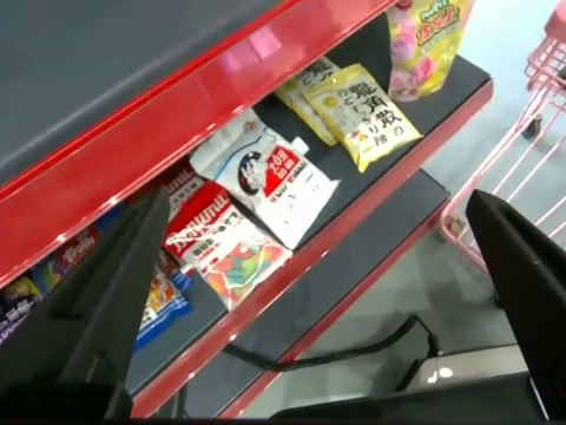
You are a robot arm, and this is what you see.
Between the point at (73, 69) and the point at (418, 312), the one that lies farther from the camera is the point at (418, 312).
